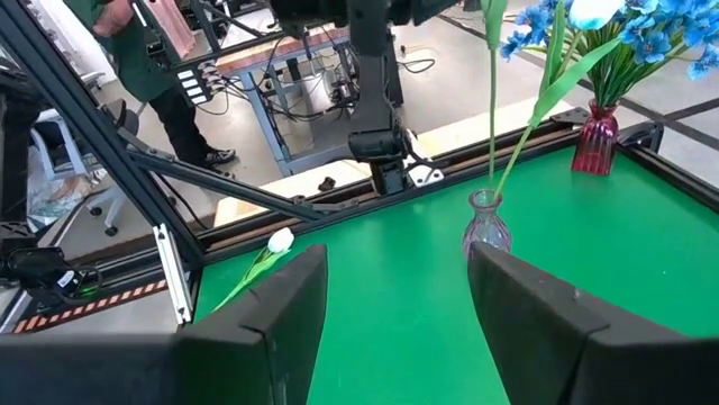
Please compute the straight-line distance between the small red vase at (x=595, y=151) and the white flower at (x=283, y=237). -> About 49.7 centimeters
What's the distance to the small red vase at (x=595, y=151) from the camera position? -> About 54.8 centimeters
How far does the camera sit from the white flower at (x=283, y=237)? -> About 58.2 centimeters
